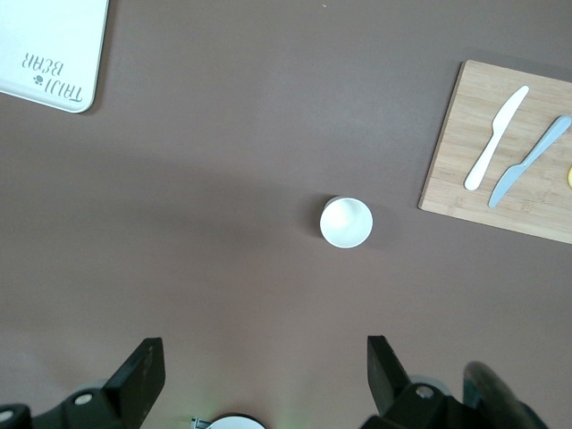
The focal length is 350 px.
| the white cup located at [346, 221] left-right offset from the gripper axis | 11.4 cm to the right. |
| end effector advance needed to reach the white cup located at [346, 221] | 42.4 cm. |
